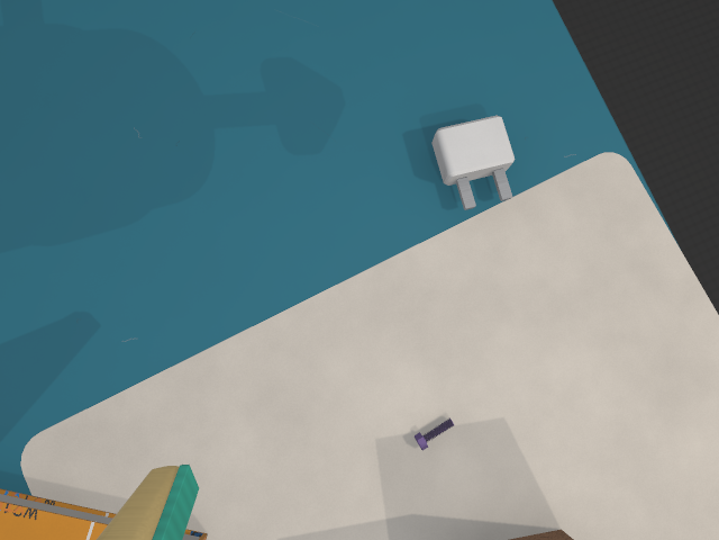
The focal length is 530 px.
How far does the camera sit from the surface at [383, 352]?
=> 29.4 cm
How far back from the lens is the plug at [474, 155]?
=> 29.2 cm
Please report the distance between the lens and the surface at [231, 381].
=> 29.1 cm
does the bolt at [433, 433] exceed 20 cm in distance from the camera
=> Yes
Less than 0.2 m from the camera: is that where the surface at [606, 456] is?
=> No
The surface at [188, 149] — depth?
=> 31.2 cm
